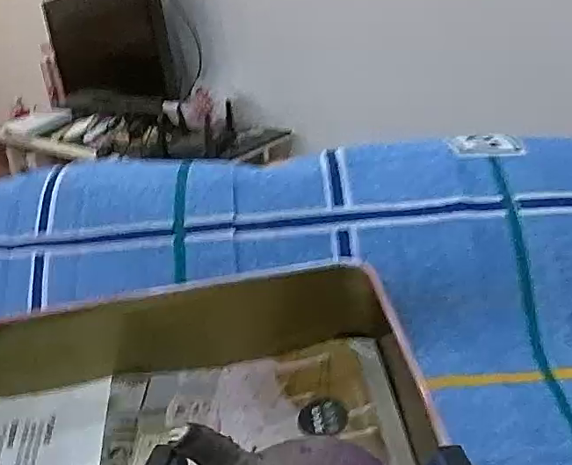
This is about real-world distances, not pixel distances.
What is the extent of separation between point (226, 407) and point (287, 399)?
25 mm

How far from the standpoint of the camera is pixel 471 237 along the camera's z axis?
0.229 m

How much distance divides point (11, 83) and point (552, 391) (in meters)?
3.390

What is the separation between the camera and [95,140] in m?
1.749

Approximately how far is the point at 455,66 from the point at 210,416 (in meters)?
1.129

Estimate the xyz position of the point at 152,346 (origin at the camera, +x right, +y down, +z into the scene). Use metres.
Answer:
(-0.055, 0.046, 0.215)

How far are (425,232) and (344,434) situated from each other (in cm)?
9.7

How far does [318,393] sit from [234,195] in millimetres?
104

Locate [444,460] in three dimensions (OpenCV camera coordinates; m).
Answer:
(0.032, 0.045, 0.098)

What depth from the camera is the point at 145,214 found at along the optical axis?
0.260 metres

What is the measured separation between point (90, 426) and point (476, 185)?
20.1 cm

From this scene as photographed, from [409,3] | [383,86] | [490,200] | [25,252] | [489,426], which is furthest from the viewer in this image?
[383,86]

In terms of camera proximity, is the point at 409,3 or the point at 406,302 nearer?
the point at 406,302

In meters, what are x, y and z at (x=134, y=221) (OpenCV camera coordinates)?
(-0.074, -0.007, 0.260)

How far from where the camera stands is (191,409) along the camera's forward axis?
0.205m

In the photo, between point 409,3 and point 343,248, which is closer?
point 343,248

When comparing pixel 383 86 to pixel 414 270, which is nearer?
pixel 414 270

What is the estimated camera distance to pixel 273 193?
25.5 centimetres

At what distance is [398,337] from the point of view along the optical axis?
0.526 feet

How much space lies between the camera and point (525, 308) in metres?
0.218

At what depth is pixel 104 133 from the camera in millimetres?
1764

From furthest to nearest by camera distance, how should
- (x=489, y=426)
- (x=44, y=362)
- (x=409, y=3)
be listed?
(x=409, y=3)
(x=44, y=362)
(x=489, y=426)

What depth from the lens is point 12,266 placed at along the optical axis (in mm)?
260
